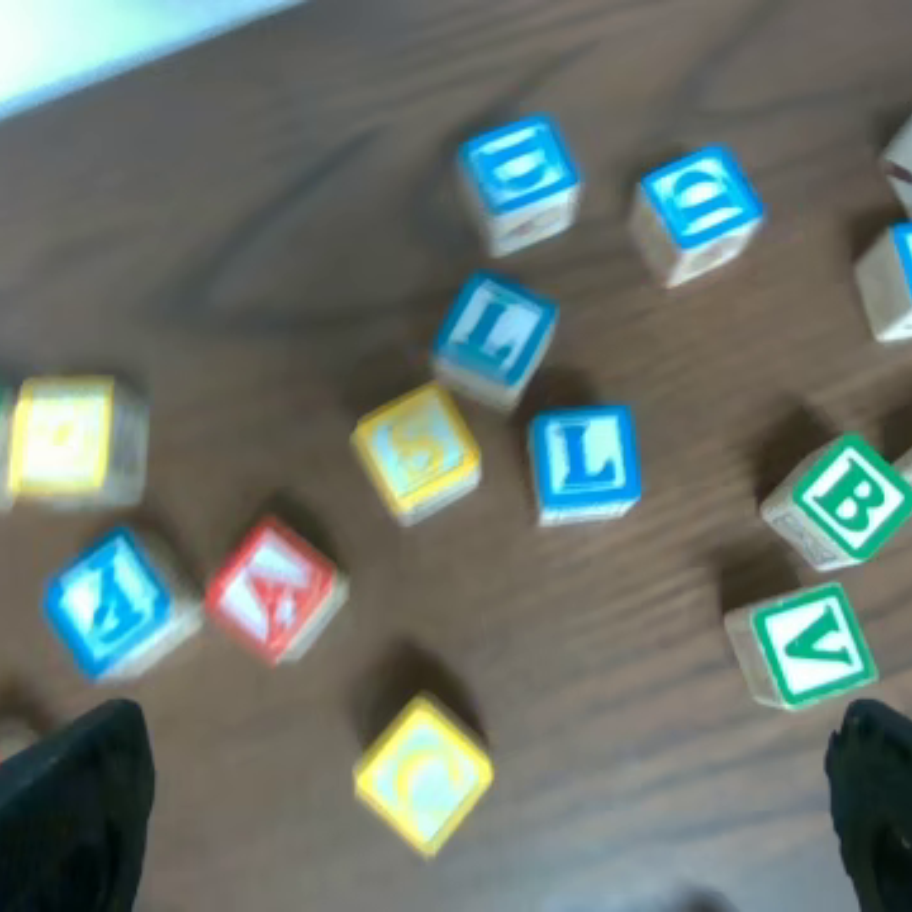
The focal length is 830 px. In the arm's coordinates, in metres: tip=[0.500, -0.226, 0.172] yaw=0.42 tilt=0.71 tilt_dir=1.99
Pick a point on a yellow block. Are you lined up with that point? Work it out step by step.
Yellow block: pixel (424, 773)
Where the gripper would land if lowered straight down: (478, 700)
Error right in the picture: about -0.015 m
Error up in the picture: about -0.019 m
Picture right, in the arm's axes = (cos(yaw), sin(yaw)) = (cos(0.42), sin(0.42)) = (0.913, 0.408)
Picture up, in the arm's axes = (-sin(yaw), cos(yaw)) = (-0.408, 0.913)
Move = error right * picture right + error up * picture up = -0.015 * (0.913, 0.408) + (-0.019) * (-0.408, 0.913) = (-0.006, -0.023) m
Goal = tip + move = (0.500, -0.226) + (-0.006, -0.023) = (0.494, -0.249) m
Length of the move = sqrt((-0.006)^2 + (-0.023)^2) = 0.024 m
Lined up (within 0.02 m)? 0.024 >= 0.02, so no
